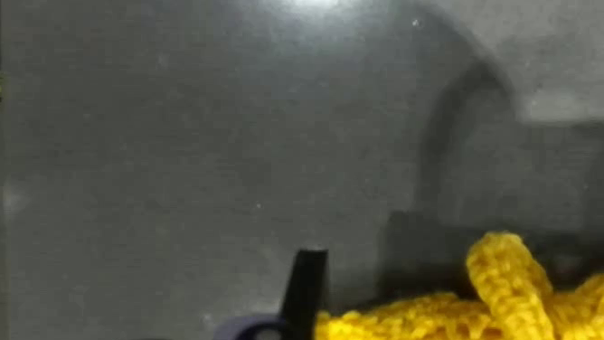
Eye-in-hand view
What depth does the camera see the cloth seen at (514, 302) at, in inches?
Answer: It's 6.4 inches away.
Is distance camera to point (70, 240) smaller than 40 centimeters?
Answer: Yes
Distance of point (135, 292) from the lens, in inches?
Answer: About 9.1 inches.
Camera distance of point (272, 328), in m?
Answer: 0.117 meters or so.
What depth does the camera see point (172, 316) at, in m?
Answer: The depth is 0.229 meters.
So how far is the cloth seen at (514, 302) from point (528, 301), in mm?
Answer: Approximately 4 millimeters.
